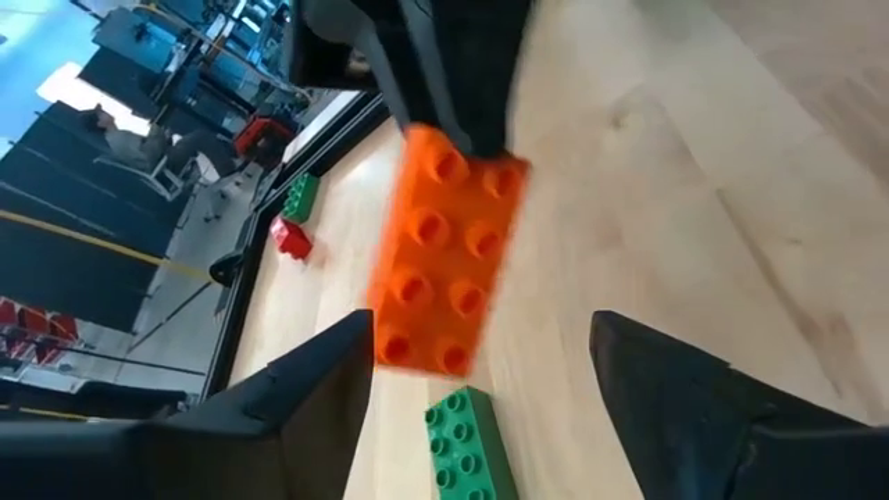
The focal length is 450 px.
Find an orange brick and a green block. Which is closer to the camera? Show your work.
Orange brick: pixel (459, 195), depth ≈ 11.3 cm
Green block: pixel (474, 474), depth ≈ 20.6 cm
Comparison: 11.3 < 20.6
Answer: orange brick
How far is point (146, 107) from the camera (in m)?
3.67
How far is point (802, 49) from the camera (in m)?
0.21
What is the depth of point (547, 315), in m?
0.24
